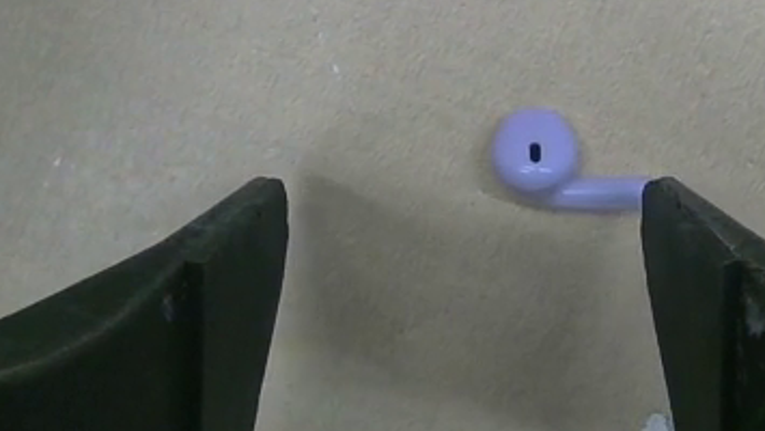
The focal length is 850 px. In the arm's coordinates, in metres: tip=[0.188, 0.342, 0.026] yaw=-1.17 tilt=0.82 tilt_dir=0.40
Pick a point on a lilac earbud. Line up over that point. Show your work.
Lilac earbud: at (535, 156)
Going straight down, the gripper lands at: (465, 185)
Gap right in the image ≈ 0.013 m
Gap up in the image ≈ 0.007 m
Image right, in the arm's axes = (cos(yaw), sin(yaw)) = (cos(-1.17), sin(-1.17)) = (0.390, -0.921)
Image up, in the arm's axes = (-sin(yaw), cos(yaw)) = (0.921, 0.390)
Move = gap right · image right + gap up · image up = 0.013 · (0.390, -0.921) + 0.007 · (0.921, 0.390) = (0.012, -0.009) m
Target = tip + move = (0.188, 0.342) + (0.012, -0.009) = (0.200, 0.333) m
Distance to move = √(0.012² + (-0.009)²) = 0.015 m
Lined up to begin with (within 0.02 m)? 0.015 < 0.02, so yes
